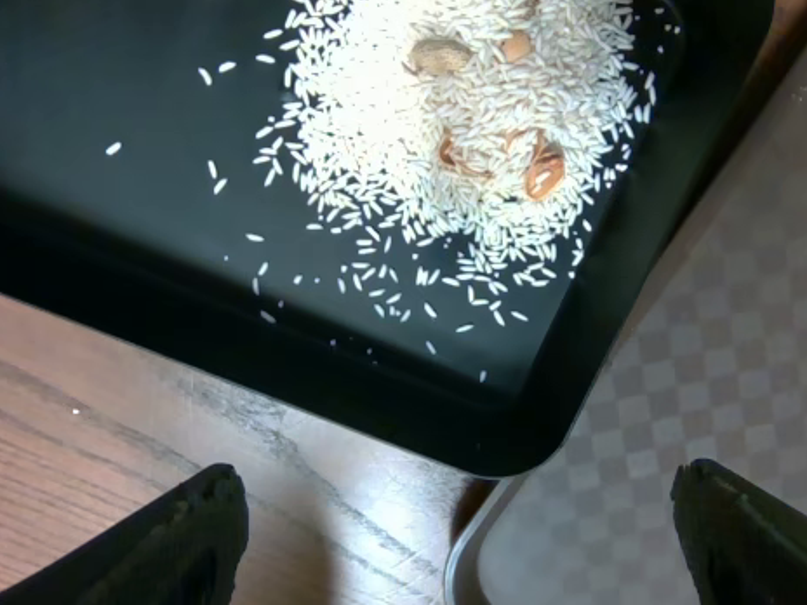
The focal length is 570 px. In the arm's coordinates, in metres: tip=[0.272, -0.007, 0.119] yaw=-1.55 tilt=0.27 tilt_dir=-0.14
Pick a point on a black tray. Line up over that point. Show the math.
Black tray: pixel (47, 65)
Where the gripper would land: (439, 320)
Gap right in the picture ≈ -0.138 m
Gap up in the picture ≈ 0.092 m
Picture right, in the arm's axes = (cos(yaw), sin(yaw)) = (cos(-1.55), sin(-1.55)) = (0.021, -1.000)
Picture up, in the arm's axes = (-sin(yaw), cos(yaw)) = (1.000, 0.021)
Move = gap right × picture right + gap up × picture up = -0.138 × (0.021, -1.000) + 0.092 × (1.000, 0.021) = (0.089, 0.140) m
Goal = tip + move = (0.272, -0.007) + (0.089, 0.140) = (0.361, 0.133) m
Length of the move = √(0.089² + 0.140²) = 0.166 m
Lined up before the move (within 0.02 m)? 0.166 ≥ 0.02, so no
